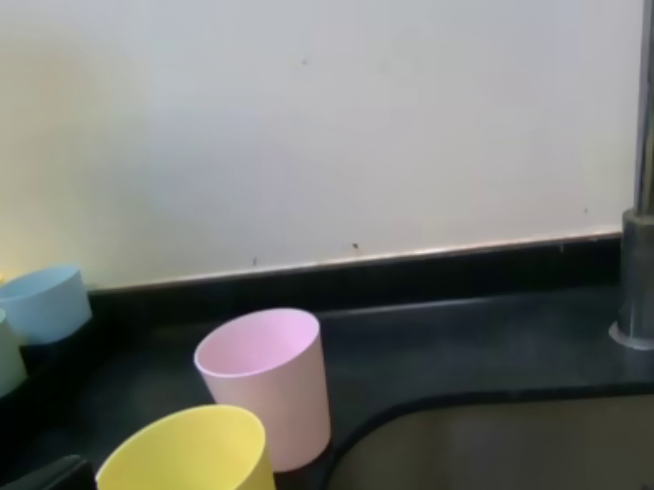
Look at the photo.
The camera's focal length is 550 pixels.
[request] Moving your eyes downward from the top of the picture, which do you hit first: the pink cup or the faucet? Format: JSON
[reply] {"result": "the faucet"}
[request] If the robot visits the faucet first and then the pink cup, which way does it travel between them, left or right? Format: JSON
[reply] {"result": "left"}
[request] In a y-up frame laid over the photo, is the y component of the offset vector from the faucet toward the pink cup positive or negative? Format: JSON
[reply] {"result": "negative"}
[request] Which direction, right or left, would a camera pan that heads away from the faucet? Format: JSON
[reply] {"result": "left"}
